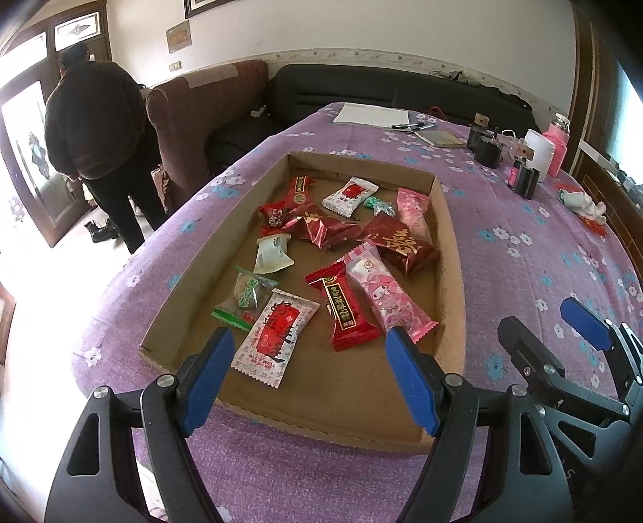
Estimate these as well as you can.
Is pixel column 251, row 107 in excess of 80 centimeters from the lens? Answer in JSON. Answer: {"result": true}
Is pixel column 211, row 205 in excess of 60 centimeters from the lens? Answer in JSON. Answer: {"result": false}
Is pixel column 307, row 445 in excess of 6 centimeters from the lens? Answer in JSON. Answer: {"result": true}
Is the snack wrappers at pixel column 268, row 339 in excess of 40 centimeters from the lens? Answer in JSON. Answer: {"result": false}
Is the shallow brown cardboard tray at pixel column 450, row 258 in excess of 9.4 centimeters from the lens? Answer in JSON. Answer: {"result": true}
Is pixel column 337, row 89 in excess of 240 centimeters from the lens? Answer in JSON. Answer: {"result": false}
